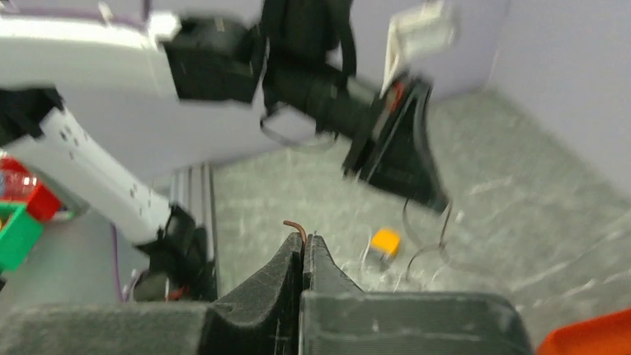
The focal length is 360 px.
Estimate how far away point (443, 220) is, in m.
0.630
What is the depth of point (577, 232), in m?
0.572
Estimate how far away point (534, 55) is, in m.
0.725
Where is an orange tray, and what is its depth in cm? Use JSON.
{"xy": [602, 354], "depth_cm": 45.0}
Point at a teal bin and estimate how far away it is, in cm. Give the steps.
Pixel: (10, 247)
Endpoints: (4, 201), (4, 271)
Apparent size = 271 − 201 = 70 px
Actual size ≈ 14.0 cm
Depth = focal length × actual size ÷ apparent size = 360 × 14.0 ÷ 70 = 72.0 cm
